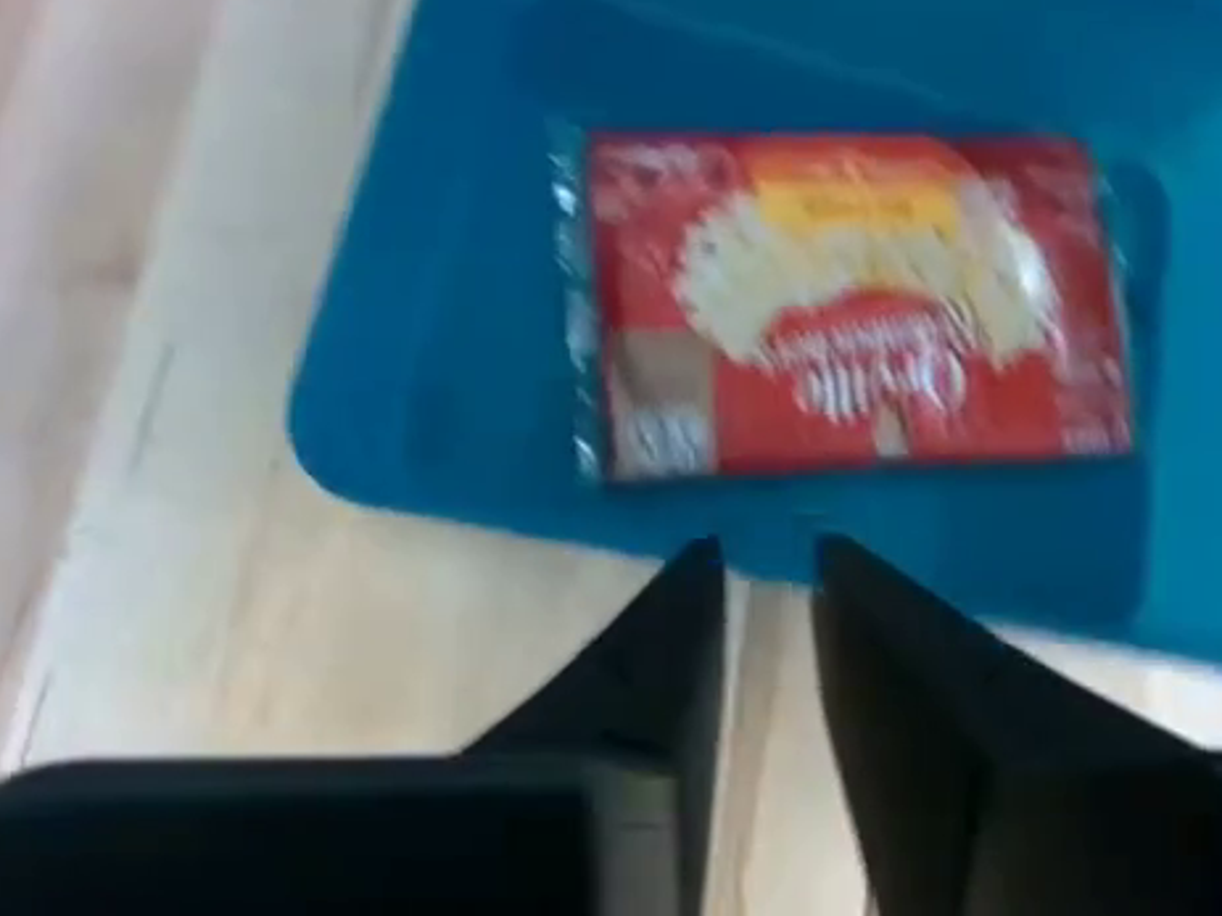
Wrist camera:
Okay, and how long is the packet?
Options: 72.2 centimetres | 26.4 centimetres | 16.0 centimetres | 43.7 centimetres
16.0 centimetres

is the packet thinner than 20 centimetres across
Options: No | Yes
Yes

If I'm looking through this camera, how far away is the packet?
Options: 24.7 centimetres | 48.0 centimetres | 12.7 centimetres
24.7 centimetres

